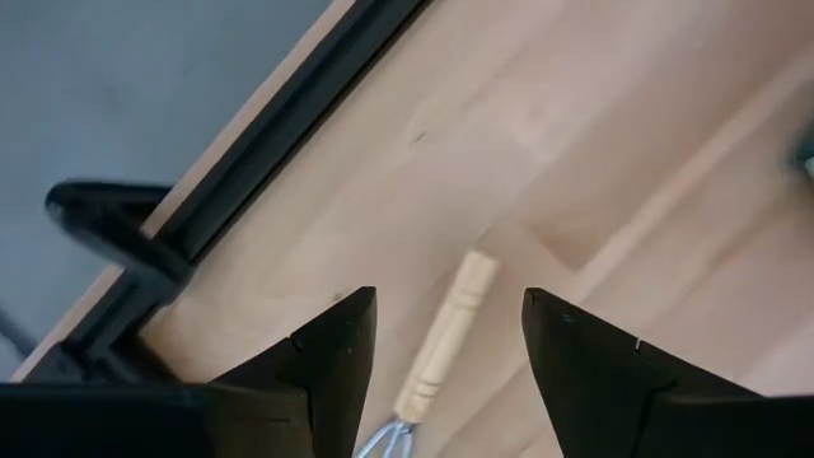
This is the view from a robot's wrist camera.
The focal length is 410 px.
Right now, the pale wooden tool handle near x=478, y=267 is ten centimetres from the gripper tips.
